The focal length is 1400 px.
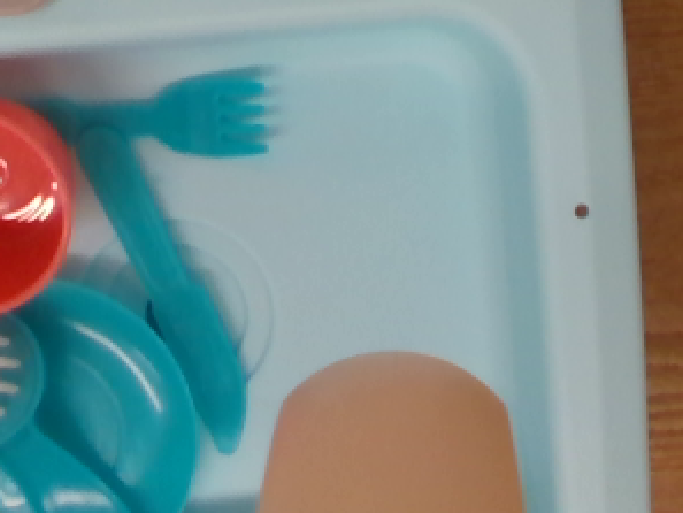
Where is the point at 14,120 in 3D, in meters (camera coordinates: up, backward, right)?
(0.035, -0.367, -0.085)

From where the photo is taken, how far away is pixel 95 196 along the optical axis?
0.411m

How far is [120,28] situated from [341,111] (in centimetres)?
8.6

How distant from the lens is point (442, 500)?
0.134m

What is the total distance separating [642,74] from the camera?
444 mm

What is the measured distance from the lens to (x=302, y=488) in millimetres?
142

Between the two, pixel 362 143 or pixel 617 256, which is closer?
pixel 617 256

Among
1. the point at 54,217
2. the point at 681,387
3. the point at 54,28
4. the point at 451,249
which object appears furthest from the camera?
the point at 681,387

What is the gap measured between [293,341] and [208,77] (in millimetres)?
84

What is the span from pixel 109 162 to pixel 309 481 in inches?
10.90

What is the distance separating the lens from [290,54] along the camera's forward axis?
403 millimetres

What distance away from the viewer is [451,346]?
42.8cm

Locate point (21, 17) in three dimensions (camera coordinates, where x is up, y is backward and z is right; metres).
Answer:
(0.058, -0.340, -0.077)

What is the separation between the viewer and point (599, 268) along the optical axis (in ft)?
1.179

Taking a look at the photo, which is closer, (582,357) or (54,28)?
(54,28)

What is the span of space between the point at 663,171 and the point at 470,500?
33.2 centimetres

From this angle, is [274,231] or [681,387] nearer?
[274,231]

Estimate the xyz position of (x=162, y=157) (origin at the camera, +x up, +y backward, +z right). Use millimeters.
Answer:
(29, -412, -52)

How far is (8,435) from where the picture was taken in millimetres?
401

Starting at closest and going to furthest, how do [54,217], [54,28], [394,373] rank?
[394,373]
[54,28]
[54,217]

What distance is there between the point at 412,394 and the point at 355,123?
262mm

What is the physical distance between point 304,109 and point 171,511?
0.410 ft

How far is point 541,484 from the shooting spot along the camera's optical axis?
1.270 feet
